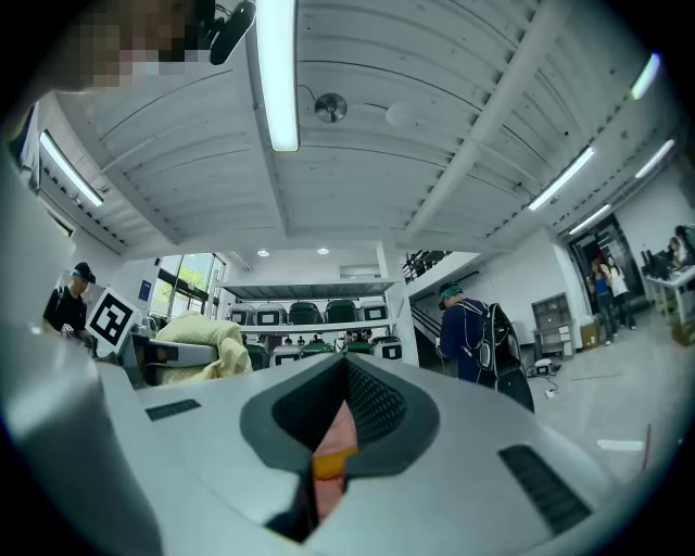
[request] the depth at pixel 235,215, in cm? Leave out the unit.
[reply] 192.6
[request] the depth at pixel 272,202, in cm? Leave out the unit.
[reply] 160.3
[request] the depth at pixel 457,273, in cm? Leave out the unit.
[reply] 429.7
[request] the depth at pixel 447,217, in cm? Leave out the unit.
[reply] 235.9
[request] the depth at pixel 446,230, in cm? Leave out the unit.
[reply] 269.0
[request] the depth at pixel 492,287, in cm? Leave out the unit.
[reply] 370.4
